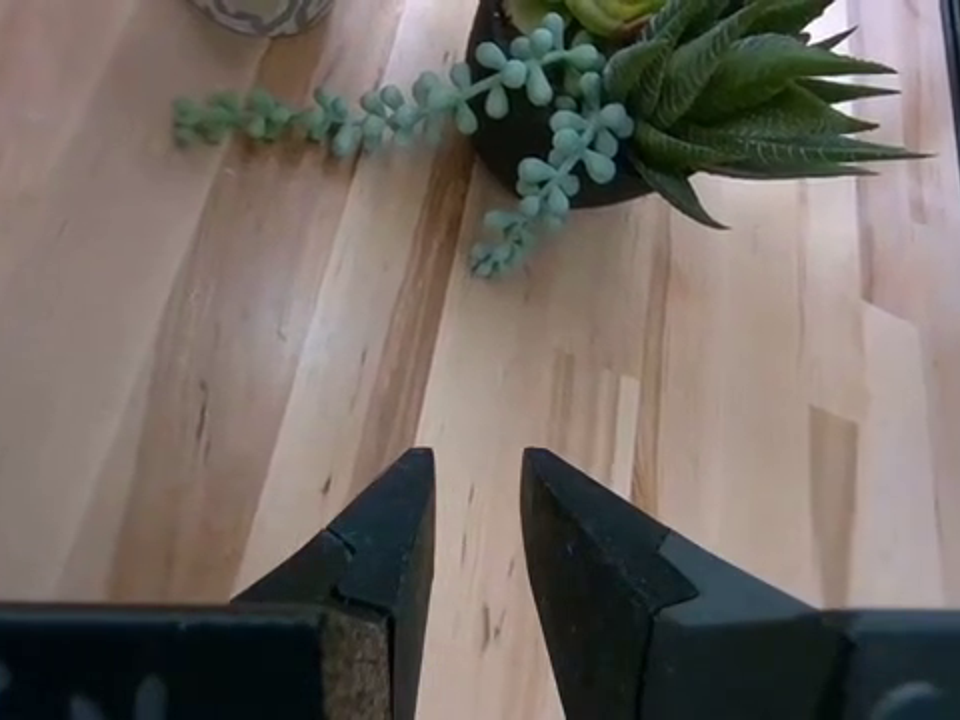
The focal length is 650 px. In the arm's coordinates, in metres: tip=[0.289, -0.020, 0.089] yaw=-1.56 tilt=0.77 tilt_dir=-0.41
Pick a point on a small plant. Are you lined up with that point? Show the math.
Small plant: pixel (709, 99)
Spot straight below the gripper: (340, 531)
Gap right in the picture ≈ 0.080 m
Gap up in the picture ≈ 0.114 m
Picture right, in the arm's axes = (cos(yaw), sin(yaw)) = (cos(-1.56), sin(-1.56)) = (0.011, -1.000)
Picture up, in the arm's axes = (-sin(yaw), cos(yaw)) = (1.000, 0.011)
Move = gap right × picture right + gap up × picture up = 0.080 × (0.011, -1.000) + 0.114 × (1.000, 0.011) = (0.115, -0.079) m
Target = tip + move = (0.289, -0.020) + (0.115, -0.079) = (0.404, -0.099) m
Length of the move = √(0.115² + (-0.079)²) = 0.140 m
Lined up (within 0.02 m)? 0.140 ≥ 0.02, so no
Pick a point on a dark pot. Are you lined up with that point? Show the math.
Dark pot: pixel (513, 139)
Spot straight below the gripper: (340, 531)
Gap right in the picture ≈ 0.047 m
Gap up in the picture ≈ 0.132 m
Picture right, in the arm's axes = (cos(yaw), sin(yaw)) = (cos(-1.56), sin(-1.56)) = (0.011, -1.000)
Picture up, in the arm's axes = (-sin(yaw), cos(yaw)) = (1.000, 0.011)
Move = gap right × picture right + gap up × picture up = 0.047 × (0.011, -1.000) + 0.132 × (1.000, 0.011) = (0.133, -0.046) m
Target = tip + move = (0.289, -0.020) + (0.133, -0.046) = (0.422, -0.066) m
Length of the move = √(0.133² + (-0.046)²) = 0.141 m
Lined up (within 0.02 m)? 0.141 ≥ 0.02, so no
